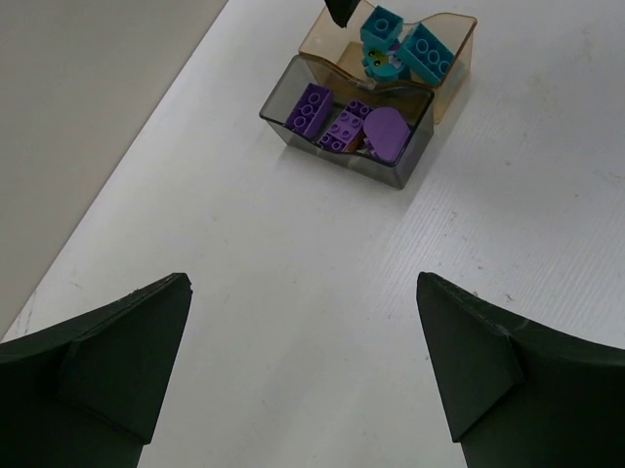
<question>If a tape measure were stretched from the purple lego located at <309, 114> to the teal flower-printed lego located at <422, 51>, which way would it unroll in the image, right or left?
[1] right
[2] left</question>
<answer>[1] right</answer>
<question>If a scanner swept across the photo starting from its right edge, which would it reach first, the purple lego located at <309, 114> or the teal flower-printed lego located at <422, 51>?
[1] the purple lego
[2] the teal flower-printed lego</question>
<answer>[2] the teal flower-printed lego</answer>
